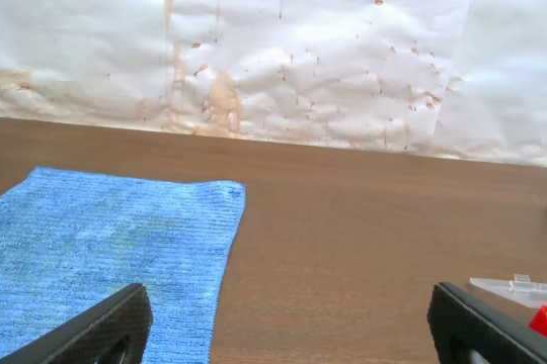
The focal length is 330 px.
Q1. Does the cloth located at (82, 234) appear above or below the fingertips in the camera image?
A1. Above.

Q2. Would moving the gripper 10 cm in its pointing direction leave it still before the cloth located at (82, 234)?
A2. Yes.

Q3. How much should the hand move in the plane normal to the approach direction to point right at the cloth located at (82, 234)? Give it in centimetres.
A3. Left by 23.3 cm; down by 13.6 cm.

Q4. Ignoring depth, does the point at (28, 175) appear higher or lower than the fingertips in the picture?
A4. Higher.

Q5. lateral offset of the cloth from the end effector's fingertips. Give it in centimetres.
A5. Left by 23.3 cm.

